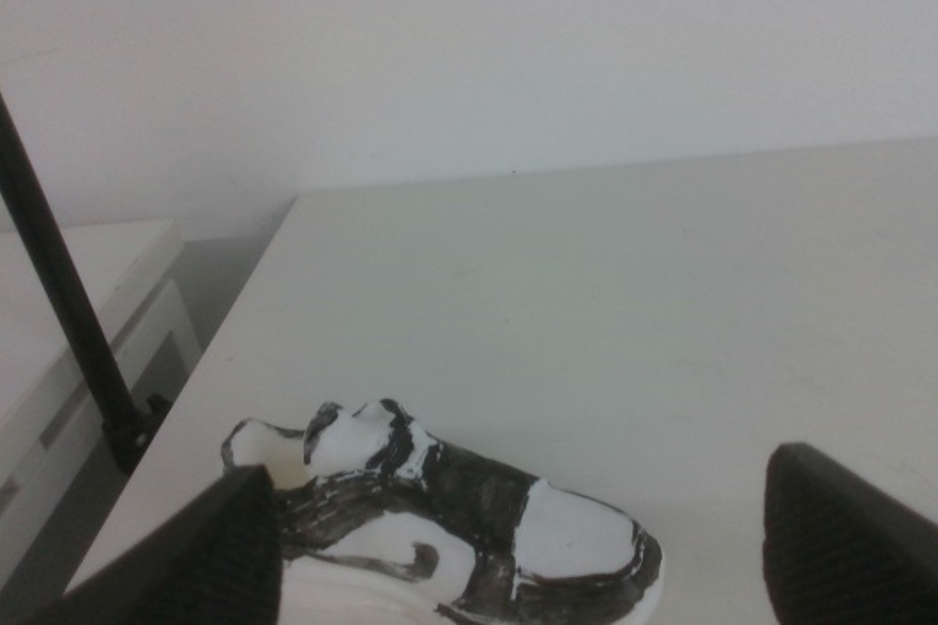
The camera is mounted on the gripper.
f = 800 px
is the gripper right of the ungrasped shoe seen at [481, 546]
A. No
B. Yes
B

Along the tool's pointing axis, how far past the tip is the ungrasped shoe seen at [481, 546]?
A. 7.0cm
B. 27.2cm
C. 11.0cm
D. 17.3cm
C

